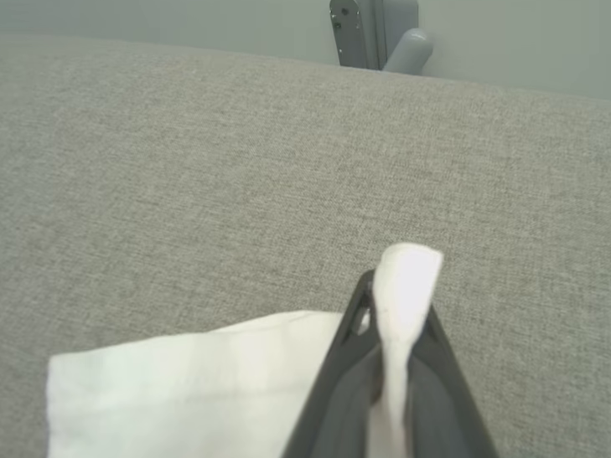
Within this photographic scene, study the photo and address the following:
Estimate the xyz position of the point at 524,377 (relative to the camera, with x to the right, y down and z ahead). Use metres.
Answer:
(0.072, 0.050, 0.126)

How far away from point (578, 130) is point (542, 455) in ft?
0.498

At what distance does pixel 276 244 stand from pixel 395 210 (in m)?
0.052

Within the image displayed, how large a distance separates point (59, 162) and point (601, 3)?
46.9cm

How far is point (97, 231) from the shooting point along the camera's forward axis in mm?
192

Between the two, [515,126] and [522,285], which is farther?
[515,126]

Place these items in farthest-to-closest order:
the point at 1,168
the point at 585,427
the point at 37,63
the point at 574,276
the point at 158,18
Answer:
the point at 158,18, the point at 37,63, the point at 1,168, the point at 574,276, the point at 585,427

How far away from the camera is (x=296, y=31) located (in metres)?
0.531

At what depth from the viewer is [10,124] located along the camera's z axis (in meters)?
0.250

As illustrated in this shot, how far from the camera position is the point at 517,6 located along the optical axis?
1.329ft

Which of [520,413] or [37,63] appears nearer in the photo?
[520,413]

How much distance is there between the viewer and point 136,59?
0.898ft

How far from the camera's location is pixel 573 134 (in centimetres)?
18.4

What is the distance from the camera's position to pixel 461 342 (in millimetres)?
136

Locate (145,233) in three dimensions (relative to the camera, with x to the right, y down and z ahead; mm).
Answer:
(-67, 2, 187)

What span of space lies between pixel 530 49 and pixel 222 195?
0.420 meters

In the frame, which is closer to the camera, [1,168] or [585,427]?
[585,427]

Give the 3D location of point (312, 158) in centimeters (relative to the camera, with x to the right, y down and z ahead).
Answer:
(0.4, -3.3, 20.0)

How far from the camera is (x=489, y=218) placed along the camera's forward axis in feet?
0.539

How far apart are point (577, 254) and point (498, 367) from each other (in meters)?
0.059

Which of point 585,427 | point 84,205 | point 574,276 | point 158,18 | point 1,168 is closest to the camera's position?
point 585,427

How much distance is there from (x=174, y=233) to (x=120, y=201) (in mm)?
35

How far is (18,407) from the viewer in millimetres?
153
